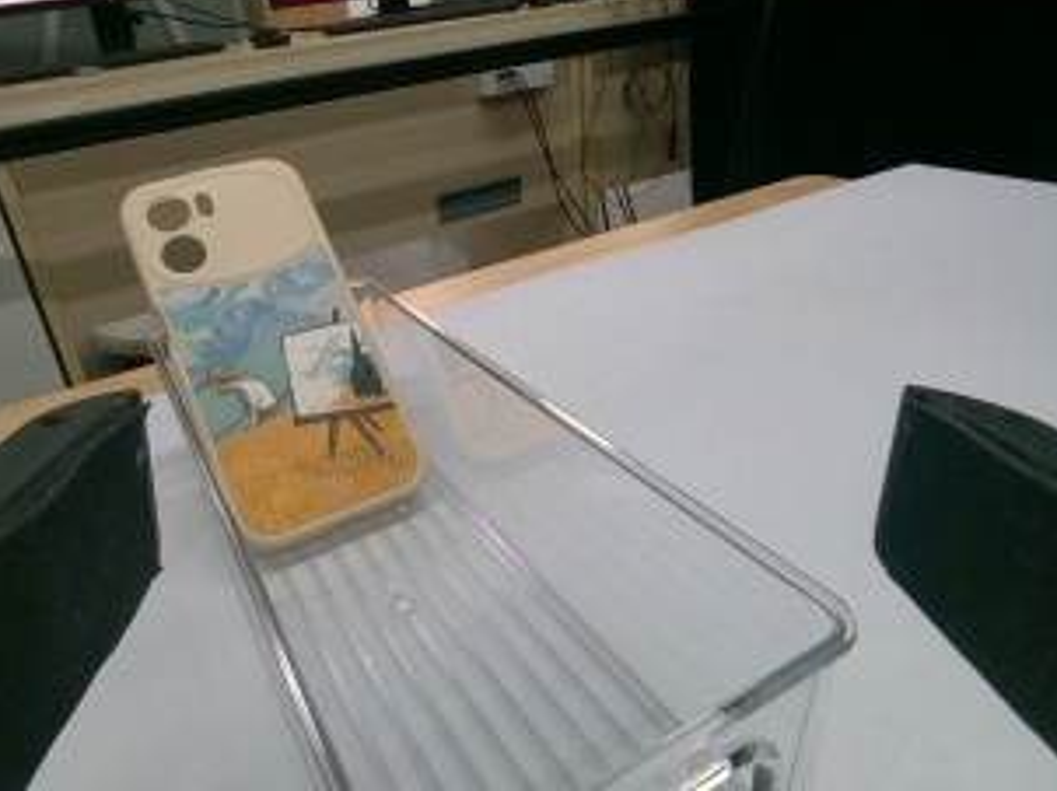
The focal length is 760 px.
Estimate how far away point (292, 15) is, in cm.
181.2
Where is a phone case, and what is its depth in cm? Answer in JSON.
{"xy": [302, 432], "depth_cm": 29.8}
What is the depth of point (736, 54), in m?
1.45
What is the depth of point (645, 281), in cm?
49.5
